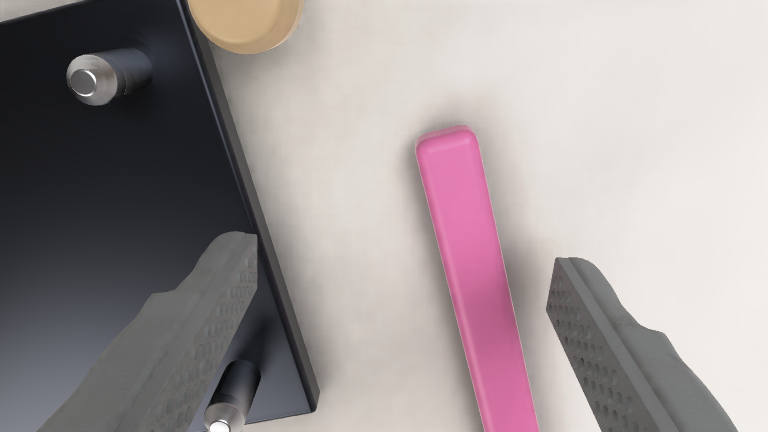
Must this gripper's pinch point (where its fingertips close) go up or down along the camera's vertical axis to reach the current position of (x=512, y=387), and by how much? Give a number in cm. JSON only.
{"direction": "down", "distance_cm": 3.9}

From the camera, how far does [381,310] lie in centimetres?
20.1

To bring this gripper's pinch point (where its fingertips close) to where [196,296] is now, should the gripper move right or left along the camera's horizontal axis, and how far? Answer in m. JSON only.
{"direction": "left", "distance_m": 0.045}

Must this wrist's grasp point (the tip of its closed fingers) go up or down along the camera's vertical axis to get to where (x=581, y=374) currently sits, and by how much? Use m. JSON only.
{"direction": "down", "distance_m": 0.020}

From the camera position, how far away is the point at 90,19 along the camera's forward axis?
160mm

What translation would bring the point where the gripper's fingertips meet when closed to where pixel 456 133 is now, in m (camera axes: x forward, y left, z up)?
(0.000, -0.015, 0.039)

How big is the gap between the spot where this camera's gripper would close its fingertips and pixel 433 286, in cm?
3.2

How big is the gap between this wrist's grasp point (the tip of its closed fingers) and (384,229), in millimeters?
26

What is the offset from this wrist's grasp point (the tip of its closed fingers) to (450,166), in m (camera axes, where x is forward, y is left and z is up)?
(0.001, -0.013, 0.030)

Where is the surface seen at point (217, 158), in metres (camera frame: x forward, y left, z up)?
(0.172, 0.047, 0.016)

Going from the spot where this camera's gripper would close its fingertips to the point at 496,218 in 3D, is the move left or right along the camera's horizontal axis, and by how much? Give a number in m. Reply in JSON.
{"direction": "right", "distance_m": 0.030}

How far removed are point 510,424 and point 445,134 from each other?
99 mm

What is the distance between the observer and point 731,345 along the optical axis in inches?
7.93

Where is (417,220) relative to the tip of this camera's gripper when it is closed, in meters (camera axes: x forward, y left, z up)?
(0.022, -0.005, 0.014)

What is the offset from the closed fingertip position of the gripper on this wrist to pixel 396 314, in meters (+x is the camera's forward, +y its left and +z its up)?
(0.033, 0.001, -0.017)

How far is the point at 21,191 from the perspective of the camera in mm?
177

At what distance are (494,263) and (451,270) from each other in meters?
0.013

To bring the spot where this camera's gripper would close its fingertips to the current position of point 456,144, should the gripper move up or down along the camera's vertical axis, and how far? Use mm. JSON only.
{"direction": "up", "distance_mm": 35}

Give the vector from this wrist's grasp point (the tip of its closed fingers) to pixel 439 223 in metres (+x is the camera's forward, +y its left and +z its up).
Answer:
(0.008, -0.011, 0.013)
